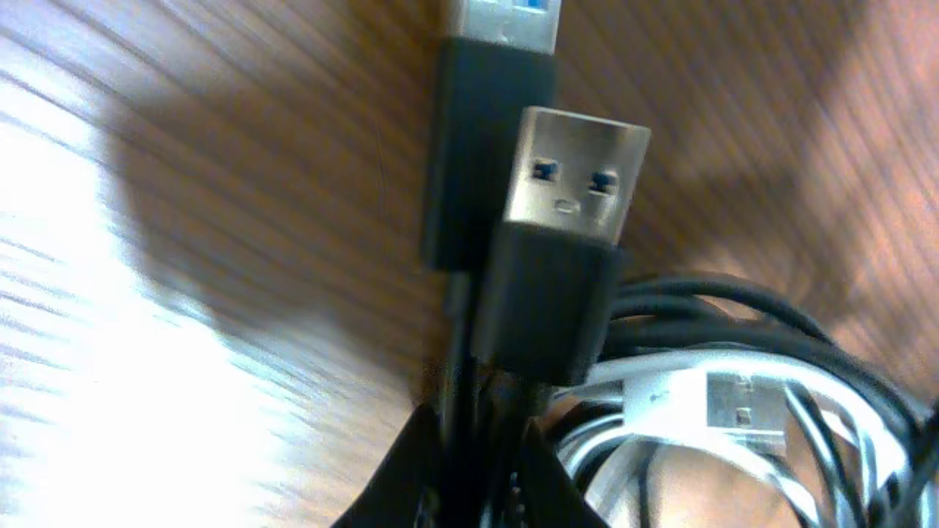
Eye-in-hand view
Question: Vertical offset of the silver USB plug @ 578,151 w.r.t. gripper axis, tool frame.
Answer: up: 6.0 centimetres

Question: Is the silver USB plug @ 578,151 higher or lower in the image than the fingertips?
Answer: higher

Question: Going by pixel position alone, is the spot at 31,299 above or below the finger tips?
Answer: above

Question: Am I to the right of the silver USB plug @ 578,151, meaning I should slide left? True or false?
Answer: false

